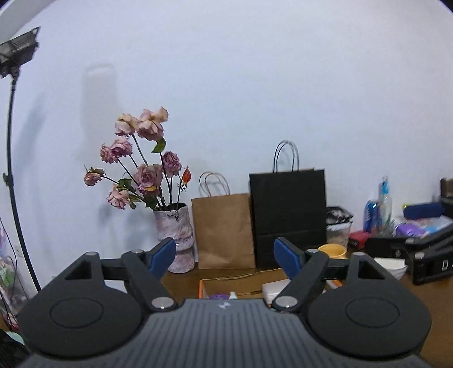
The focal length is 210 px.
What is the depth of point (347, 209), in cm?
76.9
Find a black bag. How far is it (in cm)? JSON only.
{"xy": [288, 202], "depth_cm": 66.5}
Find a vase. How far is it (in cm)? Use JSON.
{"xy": [173, 224], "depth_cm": 67.4}
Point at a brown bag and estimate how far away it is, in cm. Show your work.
Location: (222, 222)
Opposite edges: (218, 173), (226, 268)
Size in pixels = √((226 - 218)² + (268 - 173)²) = 95 px
Actual size ≈ 34.6 cm
Distance = focal length × actual size / size in pixels = 210 × 34.6 / 95 = 76.5 cm
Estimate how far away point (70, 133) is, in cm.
77.3
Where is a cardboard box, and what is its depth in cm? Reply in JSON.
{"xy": [247, 286], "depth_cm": 54.3}
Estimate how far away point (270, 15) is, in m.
0.670
